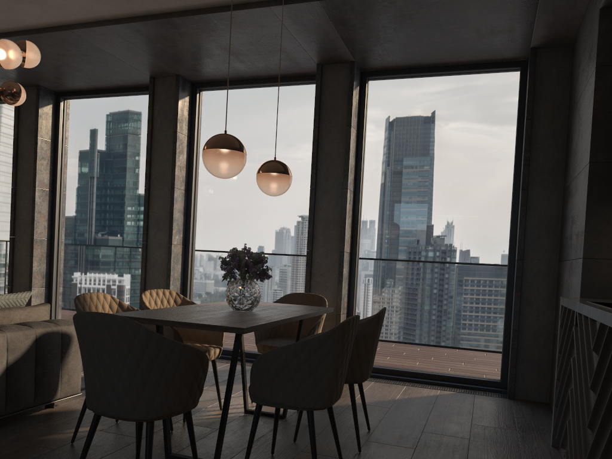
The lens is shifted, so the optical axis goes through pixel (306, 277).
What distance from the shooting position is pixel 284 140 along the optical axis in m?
5.54

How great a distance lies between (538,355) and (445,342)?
0.84 m

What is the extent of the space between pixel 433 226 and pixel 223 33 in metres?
2.56

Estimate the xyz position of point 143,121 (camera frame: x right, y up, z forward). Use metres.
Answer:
(-1.89, 1.81, 6.12)

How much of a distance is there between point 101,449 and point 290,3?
10.9 feet

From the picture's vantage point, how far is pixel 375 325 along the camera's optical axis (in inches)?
121

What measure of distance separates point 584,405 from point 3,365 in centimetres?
310

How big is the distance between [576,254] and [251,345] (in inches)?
131

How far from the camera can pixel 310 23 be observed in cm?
425

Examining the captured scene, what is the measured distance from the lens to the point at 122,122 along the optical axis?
6.21 metres

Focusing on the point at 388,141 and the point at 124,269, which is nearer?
the point at 388,141

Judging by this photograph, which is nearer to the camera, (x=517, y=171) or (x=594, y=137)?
(x=594, y=137)

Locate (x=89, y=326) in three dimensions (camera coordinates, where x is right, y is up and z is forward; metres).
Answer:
(-0.89, -0.20, 2.16)

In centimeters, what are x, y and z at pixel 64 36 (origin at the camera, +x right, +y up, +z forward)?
(-218, 218, 477)

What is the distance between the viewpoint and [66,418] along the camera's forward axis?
340 centimetres

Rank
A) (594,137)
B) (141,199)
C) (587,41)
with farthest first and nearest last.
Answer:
(141,199), (587,41), (594,137)

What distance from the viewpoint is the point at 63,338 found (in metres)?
3.53

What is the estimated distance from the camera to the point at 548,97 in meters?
4.47

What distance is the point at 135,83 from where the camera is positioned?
5.98 meters

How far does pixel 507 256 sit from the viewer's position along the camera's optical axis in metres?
4.84

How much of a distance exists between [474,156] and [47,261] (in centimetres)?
509

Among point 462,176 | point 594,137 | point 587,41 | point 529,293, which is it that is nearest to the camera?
point 594,137

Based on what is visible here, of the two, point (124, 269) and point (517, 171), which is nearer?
point (517, 171)
